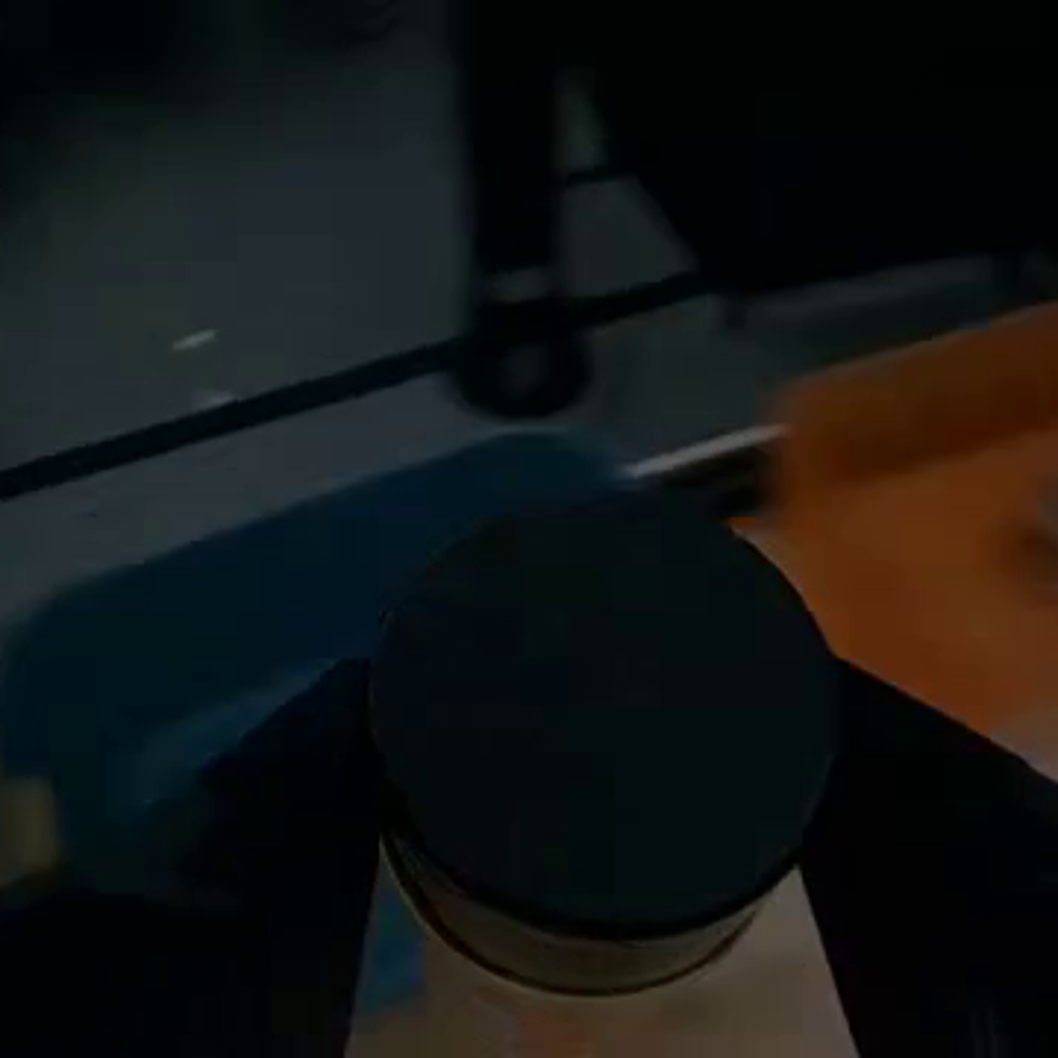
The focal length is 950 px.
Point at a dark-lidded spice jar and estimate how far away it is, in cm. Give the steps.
Position in the image: (598, 733)
Endpoints: (381, 779), (840, 711)
Span in the image = √((840 - 381)² + (779 - 711)²) = 464 px
Actual span ≈ 4.1 cm
Distance from the camera = focal length · actual span / span in the image = 950 · 4.1 / 464 = 8.4 cm
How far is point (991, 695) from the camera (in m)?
0.335
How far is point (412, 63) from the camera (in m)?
2.534
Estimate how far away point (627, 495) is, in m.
0.096
